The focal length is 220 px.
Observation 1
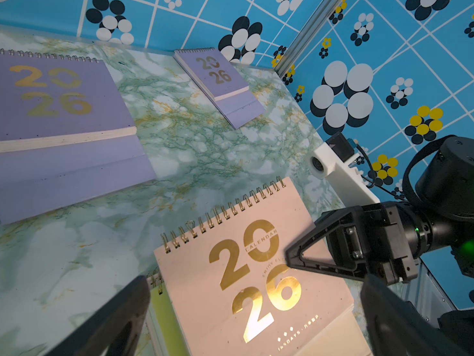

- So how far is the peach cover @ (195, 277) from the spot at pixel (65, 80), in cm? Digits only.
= 31.1
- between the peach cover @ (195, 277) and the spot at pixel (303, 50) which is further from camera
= spot at pixel (303, 50)
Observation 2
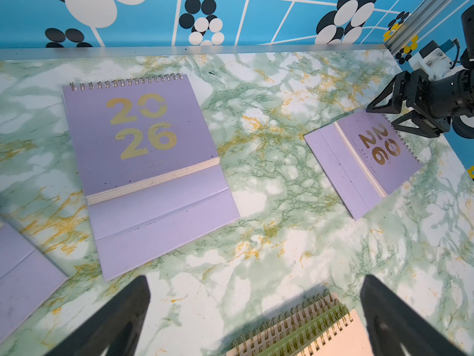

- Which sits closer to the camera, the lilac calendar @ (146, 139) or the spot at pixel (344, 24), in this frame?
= lilac calendar @ (146, 139)
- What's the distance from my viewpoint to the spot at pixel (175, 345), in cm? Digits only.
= 23.1
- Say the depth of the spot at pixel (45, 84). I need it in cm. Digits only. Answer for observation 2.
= 27.2
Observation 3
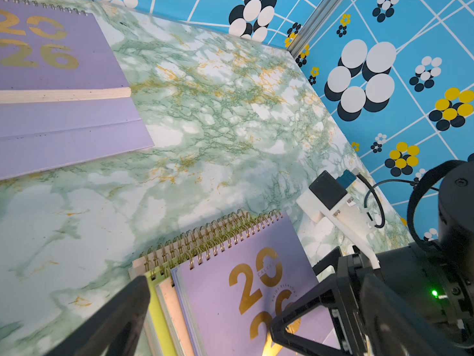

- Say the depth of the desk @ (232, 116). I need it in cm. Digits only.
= 40.1
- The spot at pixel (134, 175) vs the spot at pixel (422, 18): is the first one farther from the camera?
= no
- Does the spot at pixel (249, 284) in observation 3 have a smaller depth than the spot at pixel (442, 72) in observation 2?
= yes
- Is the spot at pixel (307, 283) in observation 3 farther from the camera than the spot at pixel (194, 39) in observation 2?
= no
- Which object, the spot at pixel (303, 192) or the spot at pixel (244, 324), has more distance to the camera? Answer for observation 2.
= spot at pixel (303, 192)
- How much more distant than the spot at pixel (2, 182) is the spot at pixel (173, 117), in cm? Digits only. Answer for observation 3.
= 12.5
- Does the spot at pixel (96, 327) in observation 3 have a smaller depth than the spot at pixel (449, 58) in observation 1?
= yes
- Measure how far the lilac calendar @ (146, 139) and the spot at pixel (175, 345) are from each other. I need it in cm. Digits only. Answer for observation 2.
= 21.0
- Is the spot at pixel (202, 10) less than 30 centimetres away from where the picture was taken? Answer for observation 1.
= no
